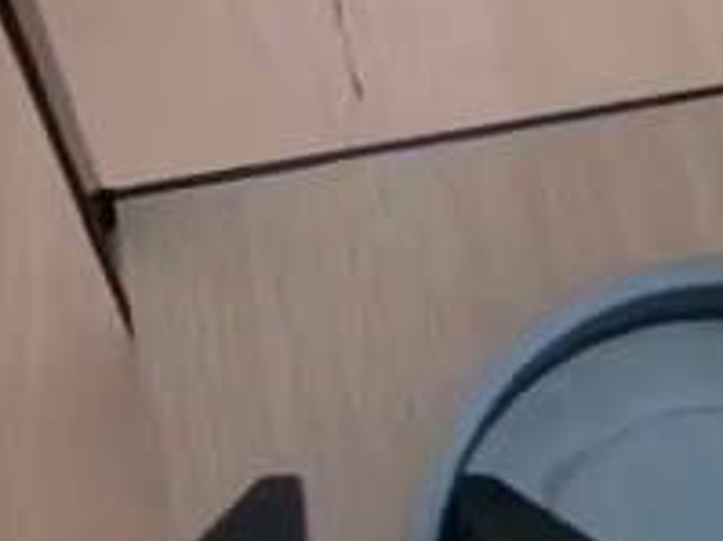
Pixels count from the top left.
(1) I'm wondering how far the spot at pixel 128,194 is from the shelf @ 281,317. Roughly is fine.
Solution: Approximately 3 cm.
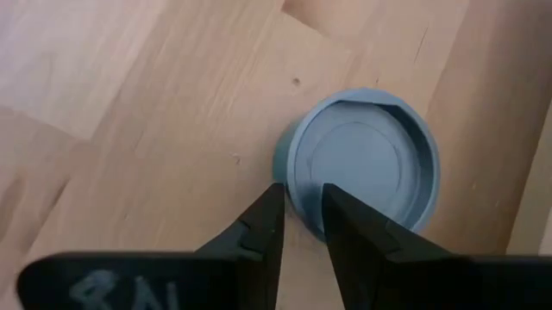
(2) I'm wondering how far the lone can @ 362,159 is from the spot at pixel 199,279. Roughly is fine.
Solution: Approximately 10 cm.
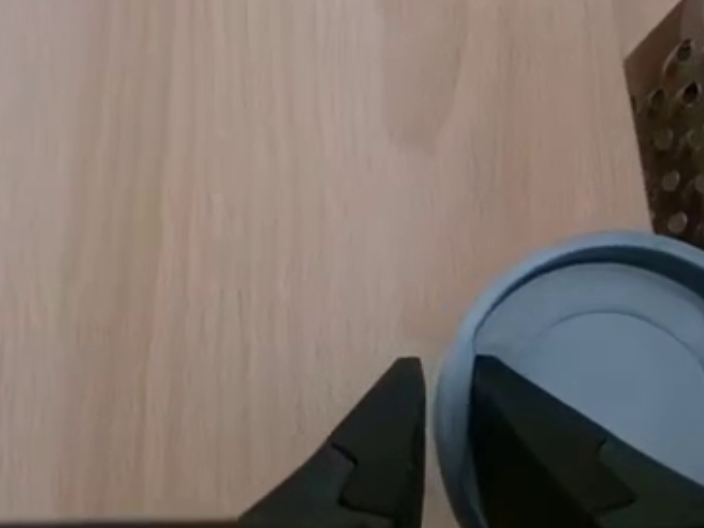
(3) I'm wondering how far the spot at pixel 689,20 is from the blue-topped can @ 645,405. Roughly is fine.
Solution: Approximately 12 cm.
